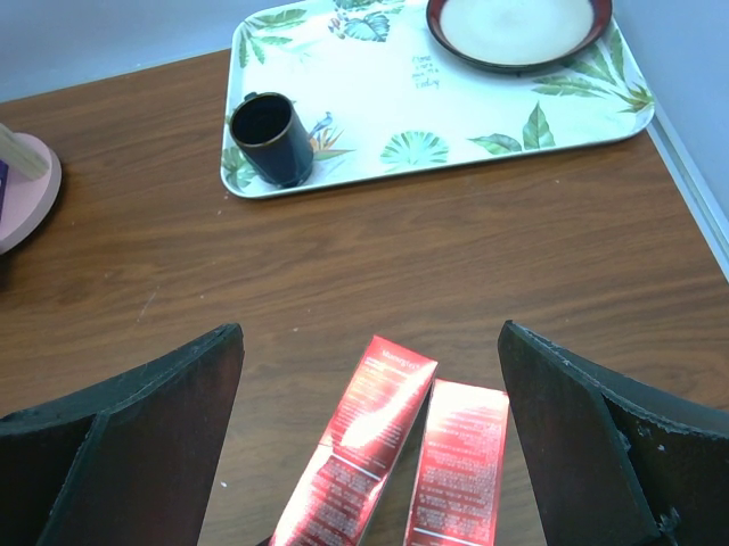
Q1. Would the red toothpaste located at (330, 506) have a smaller row number than the cup in an image array where row 0 is the top?
A1. no

Q2. Turned upside down, would this picture show the cup on the gripper's right?
A2. yes

Q3. Viewing this photo on a small screen that starts at the top and scrolls down, which of the cup or the red toothpaste comes into view first?
A3. the cup

